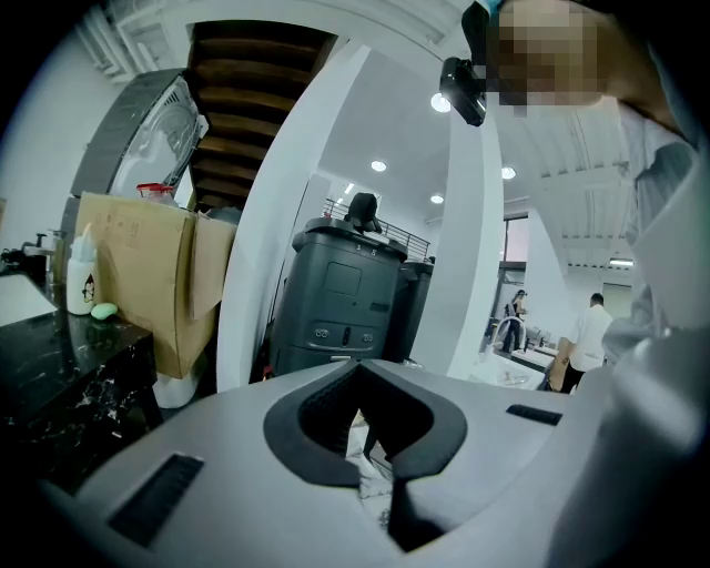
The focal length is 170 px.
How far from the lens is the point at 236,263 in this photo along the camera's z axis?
49.3cm

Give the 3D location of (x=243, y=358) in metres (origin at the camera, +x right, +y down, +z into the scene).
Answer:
(-0.457, 0.313, 0.567)

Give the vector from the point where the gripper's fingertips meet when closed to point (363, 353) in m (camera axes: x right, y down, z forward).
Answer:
(0.024, 0.307, 0.689)

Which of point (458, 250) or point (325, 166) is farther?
point (325, 166)

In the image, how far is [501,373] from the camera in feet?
2.79

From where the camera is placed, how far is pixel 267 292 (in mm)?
1033

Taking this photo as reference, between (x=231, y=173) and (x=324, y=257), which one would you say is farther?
(x=231, y=173)

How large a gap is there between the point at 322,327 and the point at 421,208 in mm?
7952

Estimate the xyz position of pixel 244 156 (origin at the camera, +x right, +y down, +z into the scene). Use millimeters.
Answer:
(-1199, -1335, 1349)

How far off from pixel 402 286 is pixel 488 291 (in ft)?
1.98

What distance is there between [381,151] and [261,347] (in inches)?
240.15

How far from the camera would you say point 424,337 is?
76.9 centimetres

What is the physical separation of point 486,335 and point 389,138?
7128 mm

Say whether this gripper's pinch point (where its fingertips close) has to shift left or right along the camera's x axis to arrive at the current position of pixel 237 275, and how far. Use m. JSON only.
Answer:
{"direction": "left", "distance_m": 0.409}

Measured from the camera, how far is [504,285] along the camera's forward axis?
183.90 inches

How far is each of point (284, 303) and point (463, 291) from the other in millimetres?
785

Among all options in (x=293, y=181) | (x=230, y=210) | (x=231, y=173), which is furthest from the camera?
(x=231, y=173)

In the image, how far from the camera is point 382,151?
4.64 metres

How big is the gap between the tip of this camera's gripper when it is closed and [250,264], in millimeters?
556

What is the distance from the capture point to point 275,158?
49.8 centimetres

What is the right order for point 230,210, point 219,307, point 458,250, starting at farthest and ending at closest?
1. point 230,210
2. point 458,250
3. point 219,307

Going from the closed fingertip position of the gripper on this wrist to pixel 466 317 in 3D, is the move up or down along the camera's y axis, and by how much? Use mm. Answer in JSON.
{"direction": "down", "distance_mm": 93}

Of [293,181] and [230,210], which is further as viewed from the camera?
[230,210]

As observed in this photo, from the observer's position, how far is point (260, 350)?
115.6cm

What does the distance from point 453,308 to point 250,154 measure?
219.0cm

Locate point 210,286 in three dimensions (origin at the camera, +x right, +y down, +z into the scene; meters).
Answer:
(-0.421, 0.015, 0.392)

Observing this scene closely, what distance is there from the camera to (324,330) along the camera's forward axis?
0.71m
